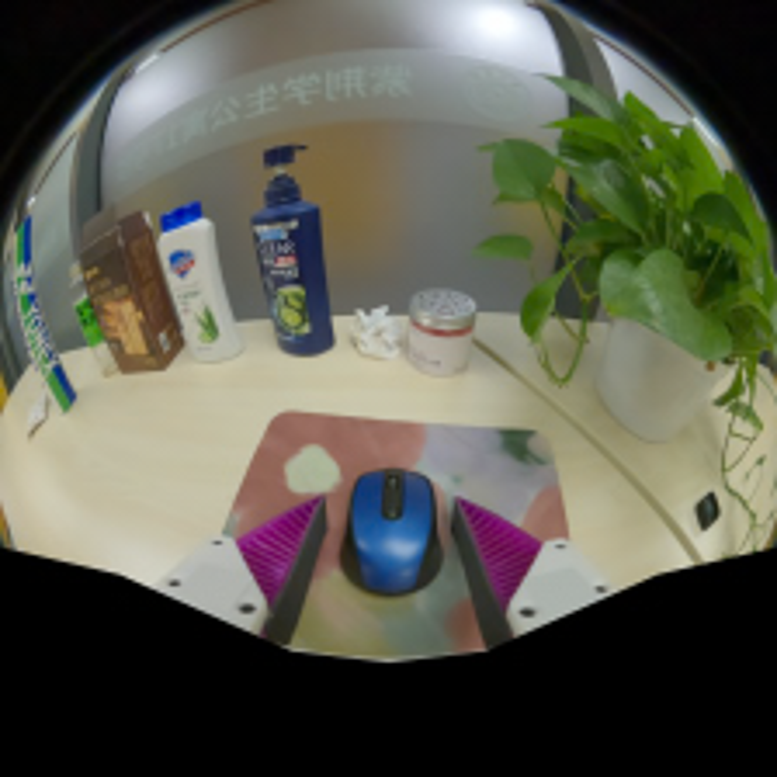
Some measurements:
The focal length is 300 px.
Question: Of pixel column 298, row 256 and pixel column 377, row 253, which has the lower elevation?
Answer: pixel column 377, row 253

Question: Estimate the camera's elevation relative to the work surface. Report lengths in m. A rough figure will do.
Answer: 0.20

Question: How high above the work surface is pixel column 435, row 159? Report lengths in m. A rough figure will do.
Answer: 0.22

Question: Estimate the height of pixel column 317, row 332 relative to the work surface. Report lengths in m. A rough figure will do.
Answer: 0.03

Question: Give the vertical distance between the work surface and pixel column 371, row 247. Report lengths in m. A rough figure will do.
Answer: 0.07

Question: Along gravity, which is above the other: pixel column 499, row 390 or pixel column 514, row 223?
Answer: pixel column 514, row 223

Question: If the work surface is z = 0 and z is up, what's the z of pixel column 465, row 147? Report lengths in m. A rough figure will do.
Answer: 0.25

